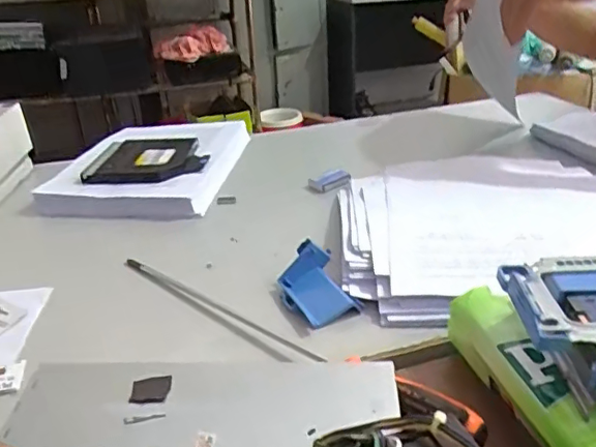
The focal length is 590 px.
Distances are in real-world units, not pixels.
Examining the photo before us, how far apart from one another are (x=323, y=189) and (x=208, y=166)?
0.18 meters

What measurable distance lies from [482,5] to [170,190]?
1.895ft

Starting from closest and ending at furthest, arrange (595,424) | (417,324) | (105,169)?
(595,424) → (417,324) → (105,169)

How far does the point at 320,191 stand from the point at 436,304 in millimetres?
330

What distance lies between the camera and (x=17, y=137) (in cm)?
94.0

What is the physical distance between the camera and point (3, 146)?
91.1cm

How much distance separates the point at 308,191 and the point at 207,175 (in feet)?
0.49

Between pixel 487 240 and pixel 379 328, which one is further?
pixel 487 240

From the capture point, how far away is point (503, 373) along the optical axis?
406 millimetres

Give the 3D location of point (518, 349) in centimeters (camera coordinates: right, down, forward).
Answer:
(15.3, 8.7, 40.5)

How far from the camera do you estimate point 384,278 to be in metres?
0.55

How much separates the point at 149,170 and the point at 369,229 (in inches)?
14.73

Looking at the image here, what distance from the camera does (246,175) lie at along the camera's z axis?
2.926ft

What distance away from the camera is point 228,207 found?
2.569 ft

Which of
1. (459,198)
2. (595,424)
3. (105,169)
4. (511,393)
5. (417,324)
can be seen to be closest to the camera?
(595,424)

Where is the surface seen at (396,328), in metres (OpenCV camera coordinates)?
(0.087, 0.093, 0.517)

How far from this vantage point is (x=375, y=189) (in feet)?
2.44

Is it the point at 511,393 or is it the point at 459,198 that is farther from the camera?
the point at 459,198

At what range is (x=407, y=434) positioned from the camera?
11.72 inches

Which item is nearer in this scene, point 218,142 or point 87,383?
point 87,383

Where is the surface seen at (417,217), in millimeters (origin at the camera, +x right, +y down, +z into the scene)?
(131, -6, 642)

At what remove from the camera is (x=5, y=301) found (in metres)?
0.60

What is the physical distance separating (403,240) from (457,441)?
0.32 metres
